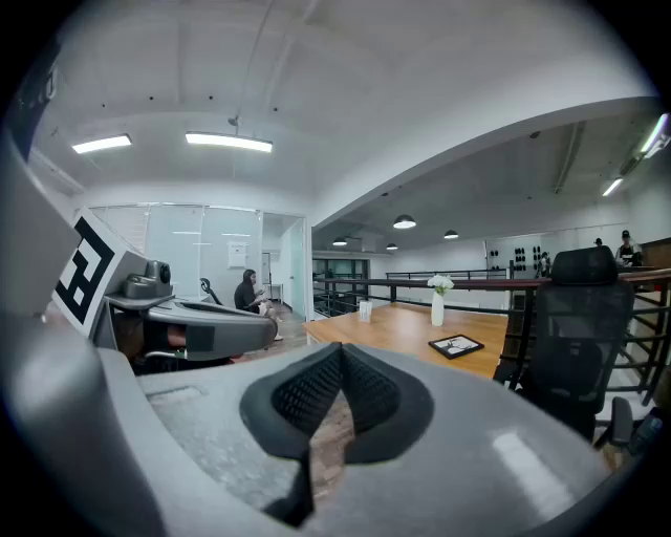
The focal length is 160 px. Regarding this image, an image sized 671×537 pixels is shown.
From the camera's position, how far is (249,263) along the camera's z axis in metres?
2.89

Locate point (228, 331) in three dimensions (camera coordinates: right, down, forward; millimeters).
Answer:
(-77, 47, 93)

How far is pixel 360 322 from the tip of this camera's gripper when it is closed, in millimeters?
1012

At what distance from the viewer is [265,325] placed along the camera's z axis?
11.9 cm

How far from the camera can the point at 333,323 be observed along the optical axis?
1039mm

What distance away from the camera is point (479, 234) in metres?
4.47

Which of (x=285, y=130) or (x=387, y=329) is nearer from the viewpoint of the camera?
(x=387, y=329)

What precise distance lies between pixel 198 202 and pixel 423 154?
3.68 metres

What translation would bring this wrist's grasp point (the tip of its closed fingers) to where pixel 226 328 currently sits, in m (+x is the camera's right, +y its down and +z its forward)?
(-0.070, -0.008, -0.014)

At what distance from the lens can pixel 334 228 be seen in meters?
6.05

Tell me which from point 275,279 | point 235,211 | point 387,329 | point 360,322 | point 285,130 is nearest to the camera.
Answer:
point 387,329

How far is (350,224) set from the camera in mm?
6242

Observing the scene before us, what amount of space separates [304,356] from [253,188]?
370.1 cm

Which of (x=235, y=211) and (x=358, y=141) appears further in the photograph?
(x=235, y=211)

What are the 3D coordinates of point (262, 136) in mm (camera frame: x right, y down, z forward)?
(-1353, -2301, 2224)

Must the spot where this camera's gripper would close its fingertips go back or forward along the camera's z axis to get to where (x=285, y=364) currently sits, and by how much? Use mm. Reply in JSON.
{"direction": "back", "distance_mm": 38}

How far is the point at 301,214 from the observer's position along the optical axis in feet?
11.27

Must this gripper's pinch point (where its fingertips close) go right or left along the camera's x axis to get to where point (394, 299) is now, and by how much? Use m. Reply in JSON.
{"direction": "right", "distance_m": 0.669}

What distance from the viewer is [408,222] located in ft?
11.42

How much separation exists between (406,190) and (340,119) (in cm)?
252.7

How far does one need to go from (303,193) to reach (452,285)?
11.573 ft

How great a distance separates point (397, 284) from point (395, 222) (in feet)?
7.67

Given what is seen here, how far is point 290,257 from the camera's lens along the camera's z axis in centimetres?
418.7

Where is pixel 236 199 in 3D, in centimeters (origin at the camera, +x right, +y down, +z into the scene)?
(-203.7, -130.9, 272.9)

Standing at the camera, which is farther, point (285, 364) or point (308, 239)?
point (308, 239)

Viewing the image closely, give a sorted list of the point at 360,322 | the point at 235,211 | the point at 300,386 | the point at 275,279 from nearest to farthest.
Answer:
the point at 300,386 → the point at 360,322 → the point at 235,211 → the point at 275,279

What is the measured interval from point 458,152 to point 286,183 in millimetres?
3254
